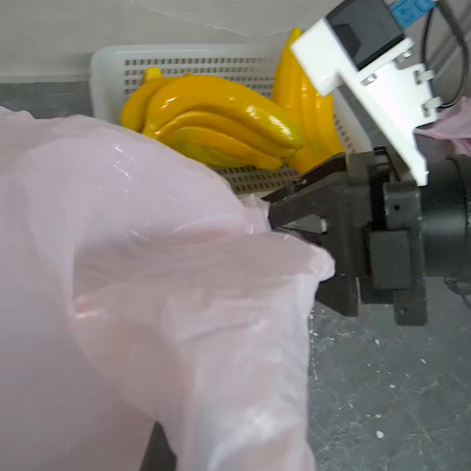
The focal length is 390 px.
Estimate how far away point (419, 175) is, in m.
0.191
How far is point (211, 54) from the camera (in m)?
0.579
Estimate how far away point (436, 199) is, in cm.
19.1
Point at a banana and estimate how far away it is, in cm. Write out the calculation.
Position in the image: (200, 92)
Edges: (149, 101), (290, 116)
Size in the image = √((290 - 149)² + (116 - 101)²) = 142 px
Physical size ≈ 16.3 cm
Distance from the camera = focal length × physical size / size in the image = 390 × 16.3 / 142 = 44.8 cm
